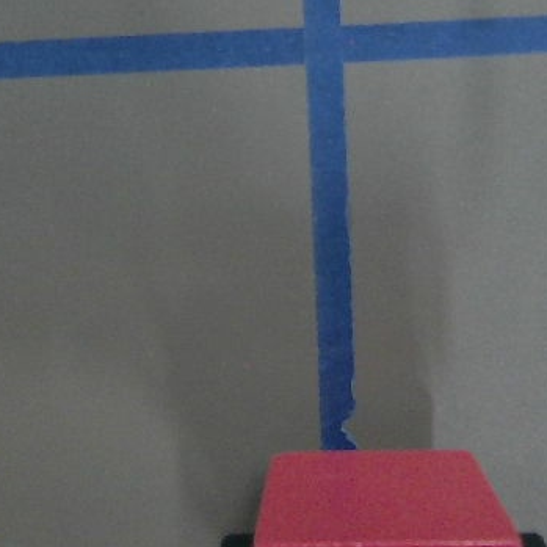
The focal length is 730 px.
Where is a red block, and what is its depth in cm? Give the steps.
Location: (389, 497)
Endpoints: (262, 499), (499, 499)
Apparent span = 499 - 262 = 237 px
Physical span: about 5.0 cm
Depth = focal length * physical span / apparent span = 730 * 5.0 / 237 = 15.4 cm
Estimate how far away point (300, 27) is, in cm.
19.6
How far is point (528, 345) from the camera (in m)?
0.20
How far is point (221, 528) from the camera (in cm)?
20.2
